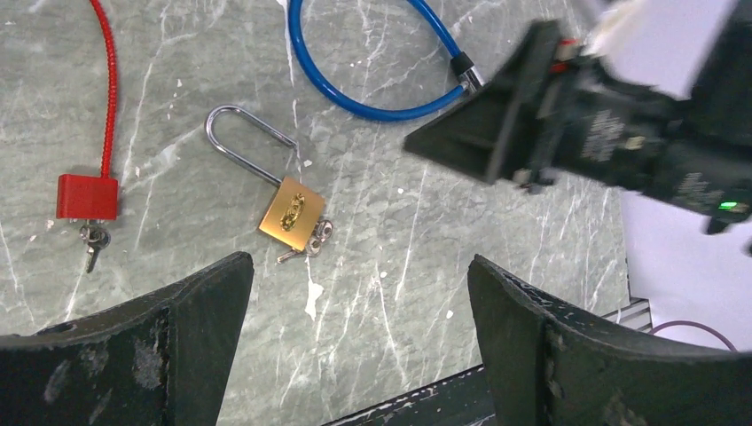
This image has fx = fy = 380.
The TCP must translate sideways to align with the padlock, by 2.6 inches to the left.
